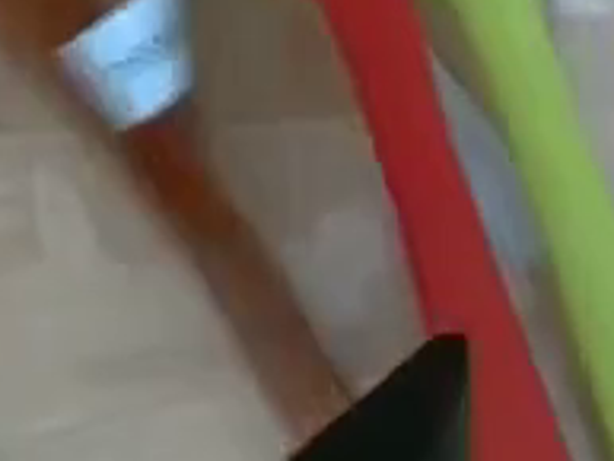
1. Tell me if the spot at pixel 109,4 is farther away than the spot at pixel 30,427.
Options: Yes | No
No
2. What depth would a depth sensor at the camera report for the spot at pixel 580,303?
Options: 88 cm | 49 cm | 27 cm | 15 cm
15 cm
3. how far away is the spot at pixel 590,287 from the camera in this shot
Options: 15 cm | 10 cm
15 cm
